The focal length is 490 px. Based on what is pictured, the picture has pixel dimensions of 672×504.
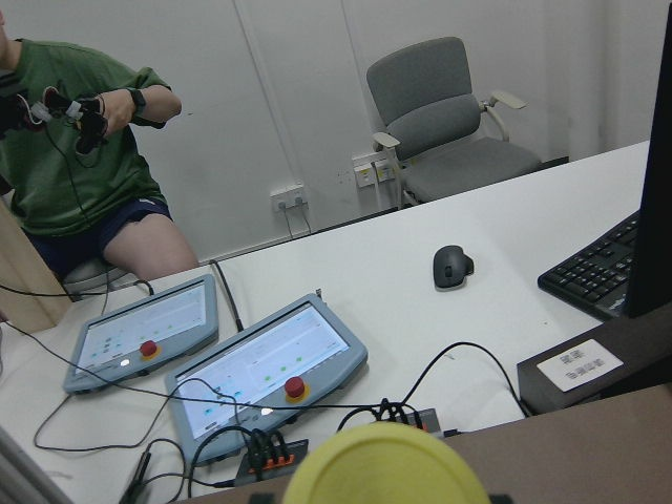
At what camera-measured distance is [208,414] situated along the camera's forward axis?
0.724 m

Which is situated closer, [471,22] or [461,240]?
[461,240]

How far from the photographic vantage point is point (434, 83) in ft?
6.692

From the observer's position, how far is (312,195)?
7.963ft

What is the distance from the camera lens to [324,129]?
7.408ft

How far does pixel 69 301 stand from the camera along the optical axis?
1195 mm

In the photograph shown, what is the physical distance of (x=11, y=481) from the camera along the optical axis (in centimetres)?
44.5

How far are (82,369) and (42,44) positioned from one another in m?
0.909

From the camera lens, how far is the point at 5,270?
1.059m

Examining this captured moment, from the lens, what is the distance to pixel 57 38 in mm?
1957

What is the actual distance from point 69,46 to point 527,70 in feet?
6.043

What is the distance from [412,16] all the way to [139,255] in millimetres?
1499

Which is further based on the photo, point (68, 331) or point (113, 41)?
point (113, 41)

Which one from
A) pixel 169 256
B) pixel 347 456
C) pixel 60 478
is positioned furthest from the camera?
pixel 169 256

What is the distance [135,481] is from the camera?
2.090ft

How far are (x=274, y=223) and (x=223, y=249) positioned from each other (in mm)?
316

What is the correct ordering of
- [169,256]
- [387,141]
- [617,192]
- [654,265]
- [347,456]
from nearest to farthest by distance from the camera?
[347,456]
[654,265]
[617,192]
[169,256]
[387,141]

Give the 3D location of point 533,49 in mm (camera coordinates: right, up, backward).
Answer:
(874, 892, -2156)

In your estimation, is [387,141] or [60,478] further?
[387,141]

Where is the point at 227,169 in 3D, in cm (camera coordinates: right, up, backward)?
(-52.7, 38.7, -232.5)

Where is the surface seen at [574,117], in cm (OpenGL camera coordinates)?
(100.5, 56.4, -205.2)

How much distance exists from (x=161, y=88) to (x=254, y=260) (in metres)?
0.617

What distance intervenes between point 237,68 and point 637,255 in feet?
6.354
